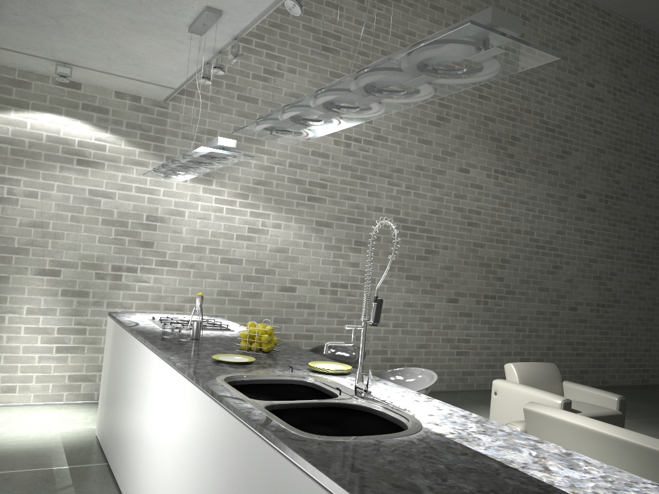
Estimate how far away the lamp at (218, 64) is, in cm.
421.3
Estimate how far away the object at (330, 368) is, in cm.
284.0
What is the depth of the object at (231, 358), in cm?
287.6
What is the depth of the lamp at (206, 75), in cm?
448.1
